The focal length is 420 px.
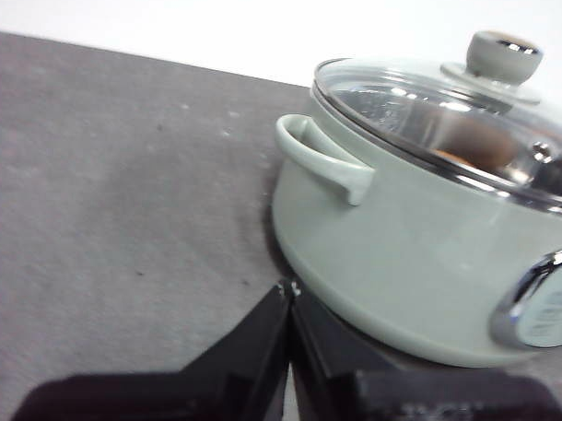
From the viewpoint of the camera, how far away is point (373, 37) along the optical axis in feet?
2.512

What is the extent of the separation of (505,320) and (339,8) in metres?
0.644

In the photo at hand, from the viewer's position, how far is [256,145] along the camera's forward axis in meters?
0.509

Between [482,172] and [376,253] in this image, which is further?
[376,253]

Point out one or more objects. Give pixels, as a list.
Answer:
- potato [474, 147]

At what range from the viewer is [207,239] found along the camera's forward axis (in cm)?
33.9

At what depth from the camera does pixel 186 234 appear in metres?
0.338

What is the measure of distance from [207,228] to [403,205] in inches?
7.16

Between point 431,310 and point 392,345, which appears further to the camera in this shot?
point 392,345

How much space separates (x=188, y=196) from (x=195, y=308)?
0.440 feet

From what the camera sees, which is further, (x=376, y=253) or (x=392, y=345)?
(x=392, y=345)

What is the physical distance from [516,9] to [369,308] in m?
0.781

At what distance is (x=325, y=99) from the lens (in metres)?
0.265

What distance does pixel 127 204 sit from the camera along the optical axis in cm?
35.3

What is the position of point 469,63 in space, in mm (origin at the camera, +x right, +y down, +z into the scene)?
(126, -99, 279)

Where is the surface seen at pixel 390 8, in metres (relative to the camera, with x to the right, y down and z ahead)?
(0.193, -0.357, 0.738)

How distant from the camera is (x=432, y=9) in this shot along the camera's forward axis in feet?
2.468

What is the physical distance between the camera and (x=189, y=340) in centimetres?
25.5
